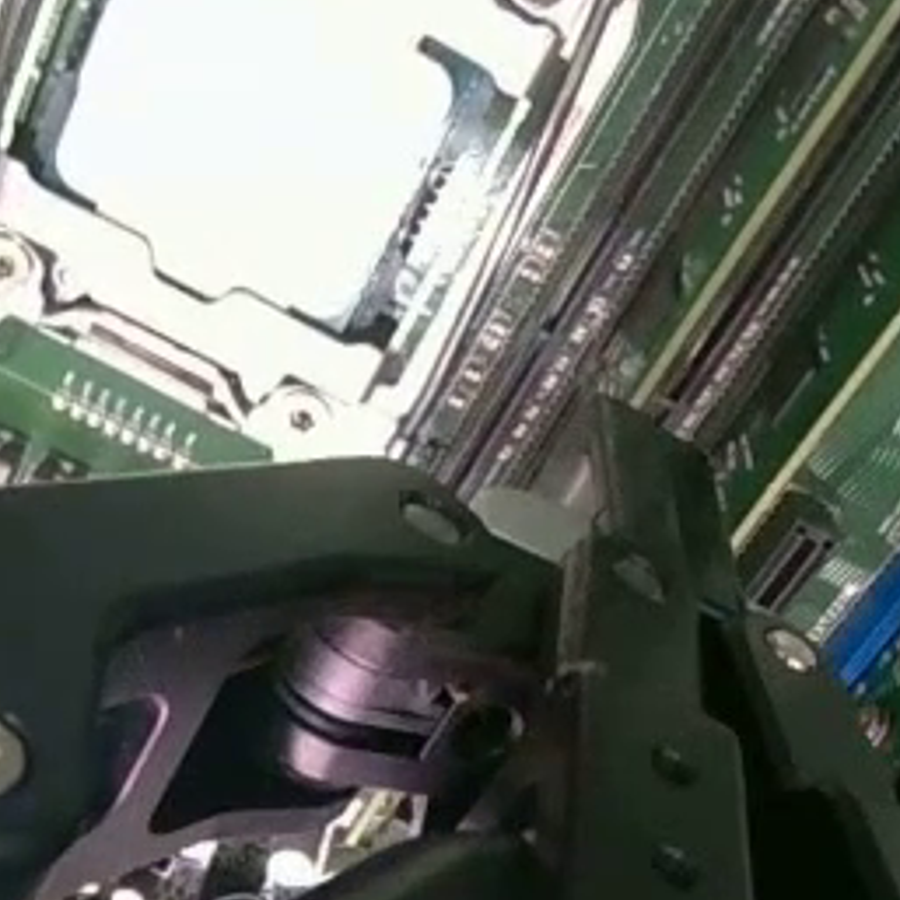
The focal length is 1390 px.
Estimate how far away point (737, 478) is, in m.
0.196
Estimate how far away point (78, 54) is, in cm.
17.7
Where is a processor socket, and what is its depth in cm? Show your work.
Location: (309, 57)
Edge pixels: (3, 17), (550, 180)
Apparent span = √((550 − 3)² + (180 − 17)²) = 571 px
Physical span ≈ 7.3 cm
Distance from the camera = focal length × physical span ÷ apparent span = 1390 × 7.3 ÷ 571 = 17.8 cm
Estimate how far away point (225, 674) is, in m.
0.104
